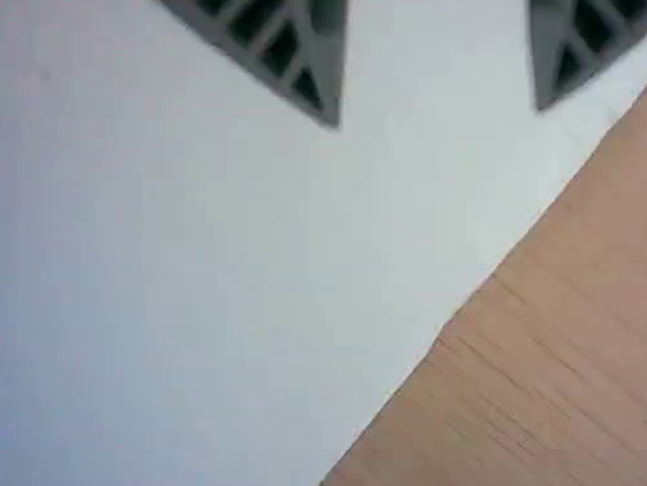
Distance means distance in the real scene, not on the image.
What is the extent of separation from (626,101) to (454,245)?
0.089 metres

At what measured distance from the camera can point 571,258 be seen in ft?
0.784

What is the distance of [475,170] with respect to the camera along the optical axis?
0.237 metres

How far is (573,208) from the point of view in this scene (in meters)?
0.238

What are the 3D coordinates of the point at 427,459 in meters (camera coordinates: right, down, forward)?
(0.041, 0.086, 0.241)

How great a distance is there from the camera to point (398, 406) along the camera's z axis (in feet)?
0.791

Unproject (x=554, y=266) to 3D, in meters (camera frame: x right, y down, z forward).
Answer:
(0.093, 0.009, 0.239)

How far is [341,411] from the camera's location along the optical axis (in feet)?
0.781

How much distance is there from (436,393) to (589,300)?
0.072 meters

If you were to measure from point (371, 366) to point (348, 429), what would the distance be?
0.087 feet

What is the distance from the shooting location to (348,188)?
9.28 inches

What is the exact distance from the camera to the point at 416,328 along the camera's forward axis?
0.783 feet

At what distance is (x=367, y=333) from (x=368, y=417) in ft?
0.109

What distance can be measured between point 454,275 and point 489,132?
2.32 inches

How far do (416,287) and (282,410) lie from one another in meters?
0.072

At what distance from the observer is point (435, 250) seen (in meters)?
0.238

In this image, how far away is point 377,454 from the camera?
241mm

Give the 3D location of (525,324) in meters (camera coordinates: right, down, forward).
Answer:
(0.081, 0.033, 0.240)
